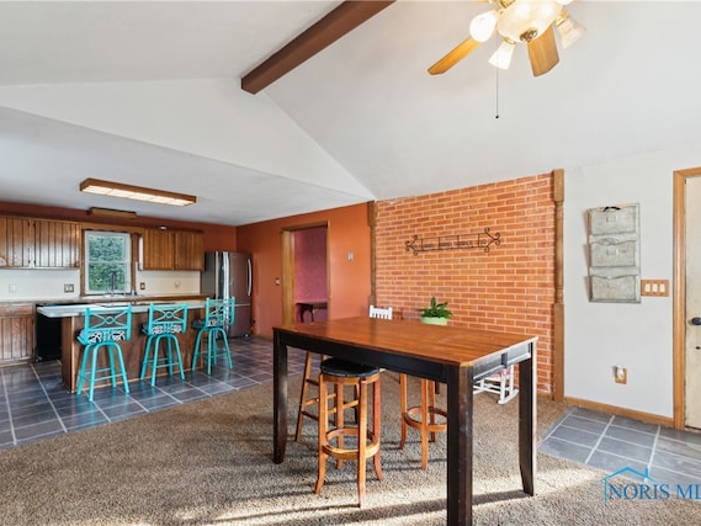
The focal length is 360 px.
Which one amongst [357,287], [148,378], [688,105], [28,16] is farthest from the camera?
[357,287]

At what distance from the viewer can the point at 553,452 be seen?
2.50m

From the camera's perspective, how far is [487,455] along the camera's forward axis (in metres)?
2.45

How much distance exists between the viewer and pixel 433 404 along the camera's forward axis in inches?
102

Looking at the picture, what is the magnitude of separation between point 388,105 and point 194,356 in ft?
12.0

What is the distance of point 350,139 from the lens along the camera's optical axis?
3747mm

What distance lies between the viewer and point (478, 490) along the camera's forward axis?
2071mm

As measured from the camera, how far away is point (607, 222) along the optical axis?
3.18 metres

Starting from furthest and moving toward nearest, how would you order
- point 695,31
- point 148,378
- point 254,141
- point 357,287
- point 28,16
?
point 357,287
point 148,378
point 254,141
point 695,31
point 28,16

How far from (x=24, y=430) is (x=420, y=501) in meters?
3.00

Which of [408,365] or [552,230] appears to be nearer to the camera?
[408,365]

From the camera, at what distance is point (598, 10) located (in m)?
2.12

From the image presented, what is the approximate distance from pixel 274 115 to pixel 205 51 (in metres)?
1.12

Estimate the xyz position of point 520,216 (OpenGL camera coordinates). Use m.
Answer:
(1.72, 0.48, -3.68)

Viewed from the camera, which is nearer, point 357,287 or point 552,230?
point 552,230

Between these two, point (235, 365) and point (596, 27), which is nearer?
point (596, 27)

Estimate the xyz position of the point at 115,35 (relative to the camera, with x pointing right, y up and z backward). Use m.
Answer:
(-1.25, 1.20, -1.85)

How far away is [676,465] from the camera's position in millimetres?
2365

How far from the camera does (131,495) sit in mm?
1942

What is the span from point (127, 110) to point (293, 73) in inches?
52.9

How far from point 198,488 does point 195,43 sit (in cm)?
268

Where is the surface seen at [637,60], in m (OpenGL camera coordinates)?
(1.85, 1.31, -2.36)

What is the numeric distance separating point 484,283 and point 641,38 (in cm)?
235
